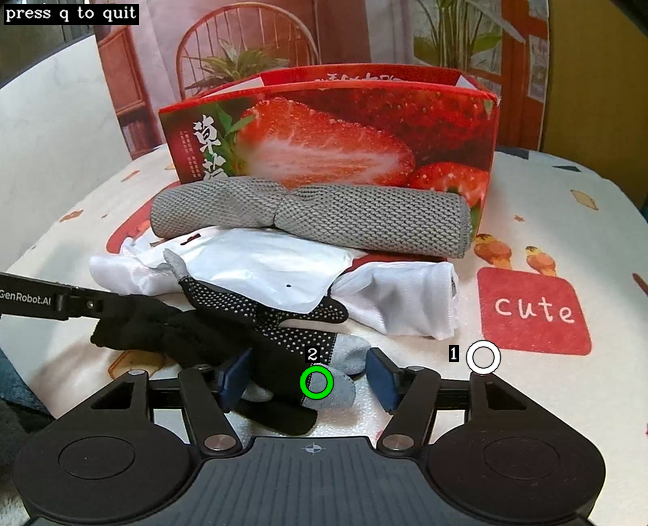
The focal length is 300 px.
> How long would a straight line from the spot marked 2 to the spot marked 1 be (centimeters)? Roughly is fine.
11 cm
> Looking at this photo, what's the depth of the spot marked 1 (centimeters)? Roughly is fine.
16 cm
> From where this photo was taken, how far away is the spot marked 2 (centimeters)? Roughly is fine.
14 cm
